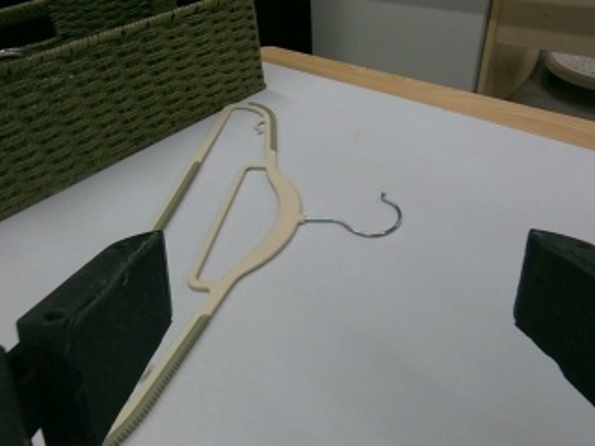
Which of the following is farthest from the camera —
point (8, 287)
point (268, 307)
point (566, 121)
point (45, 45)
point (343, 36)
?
point (343, 36)

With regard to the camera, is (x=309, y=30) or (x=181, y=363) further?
(x=309, y=30)

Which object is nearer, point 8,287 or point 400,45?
point 8,287

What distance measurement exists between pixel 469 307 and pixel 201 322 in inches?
6.71

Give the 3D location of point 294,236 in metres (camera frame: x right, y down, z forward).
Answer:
(-0.002, 0.011, 0.317)

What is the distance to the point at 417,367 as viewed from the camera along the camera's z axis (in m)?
0.226

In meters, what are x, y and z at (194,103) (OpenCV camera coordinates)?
(-0.118, -0.138, 0.465)

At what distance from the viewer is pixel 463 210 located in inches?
12.52

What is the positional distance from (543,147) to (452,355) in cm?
24.6

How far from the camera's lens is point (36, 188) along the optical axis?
384mm

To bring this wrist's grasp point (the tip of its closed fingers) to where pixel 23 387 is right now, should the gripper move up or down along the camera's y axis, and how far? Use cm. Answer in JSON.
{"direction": "down", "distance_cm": 1.7}

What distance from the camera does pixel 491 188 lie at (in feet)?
1.097

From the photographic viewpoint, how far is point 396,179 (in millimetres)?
358

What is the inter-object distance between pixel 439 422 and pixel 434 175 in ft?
0.709

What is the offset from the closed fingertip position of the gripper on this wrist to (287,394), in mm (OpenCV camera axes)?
(-17, 89, 111)

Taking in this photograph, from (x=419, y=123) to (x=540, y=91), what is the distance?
1612 mm

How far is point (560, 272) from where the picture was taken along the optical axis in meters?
0.081

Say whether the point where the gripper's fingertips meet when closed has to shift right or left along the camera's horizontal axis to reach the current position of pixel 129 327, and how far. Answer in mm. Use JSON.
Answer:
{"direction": "left", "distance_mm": 43}

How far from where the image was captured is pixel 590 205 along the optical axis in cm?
30.5

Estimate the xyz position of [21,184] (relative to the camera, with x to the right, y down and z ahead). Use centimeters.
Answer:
(-25.4, -3.5, 37.4)

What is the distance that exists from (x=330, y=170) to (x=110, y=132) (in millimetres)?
226

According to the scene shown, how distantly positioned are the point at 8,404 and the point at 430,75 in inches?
65.57

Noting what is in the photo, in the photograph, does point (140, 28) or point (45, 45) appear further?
point (45, 45)

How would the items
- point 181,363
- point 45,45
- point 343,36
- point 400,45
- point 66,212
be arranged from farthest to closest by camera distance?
point 343,36 → point 400,45 → point 45,45 → point 66,212 → point 181,363

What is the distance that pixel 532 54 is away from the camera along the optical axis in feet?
5.527

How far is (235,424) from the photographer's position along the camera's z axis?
21.5 centimetres

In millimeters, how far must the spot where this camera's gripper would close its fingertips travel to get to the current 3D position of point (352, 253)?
188
